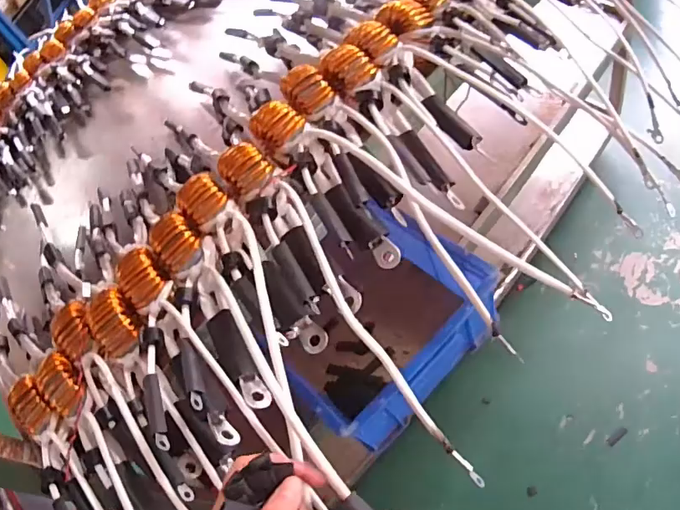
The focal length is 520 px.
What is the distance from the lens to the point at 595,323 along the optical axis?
49.45 inches

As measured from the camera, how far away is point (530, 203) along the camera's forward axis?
4.438ft

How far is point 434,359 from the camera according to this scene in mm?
662

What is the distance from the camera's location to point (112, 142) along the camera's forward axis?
72.7 centimetres

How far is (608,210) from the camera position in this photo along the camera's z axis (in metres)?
1.435

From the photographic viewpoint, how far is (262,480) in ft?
0.977

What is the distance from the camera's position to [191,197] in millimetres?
474

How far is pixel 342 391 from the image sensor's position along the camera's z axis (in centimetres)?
81.0
